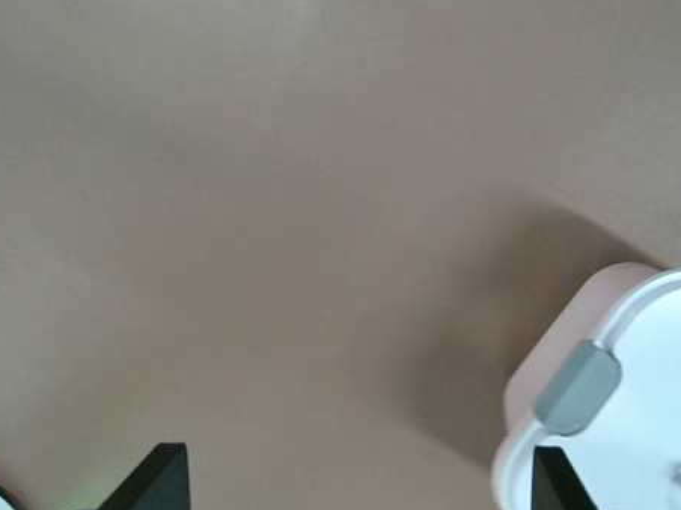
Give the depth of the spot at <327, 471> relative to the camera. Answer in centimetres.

60.3 centimetres, roughly.

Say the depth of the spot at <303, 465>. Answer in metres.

Its depth is about 0.605 metres.

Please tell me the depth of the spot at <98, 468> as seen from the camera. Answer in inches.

I'd estimate 25.1 inches.

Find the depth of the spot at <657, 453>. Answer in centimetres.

38.2 centimetres from the camera.

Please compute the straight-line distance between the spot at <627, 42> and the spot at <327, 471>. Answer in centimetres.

~49.3 centimetres

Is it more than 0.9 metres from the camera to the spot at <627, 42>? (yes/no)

No.

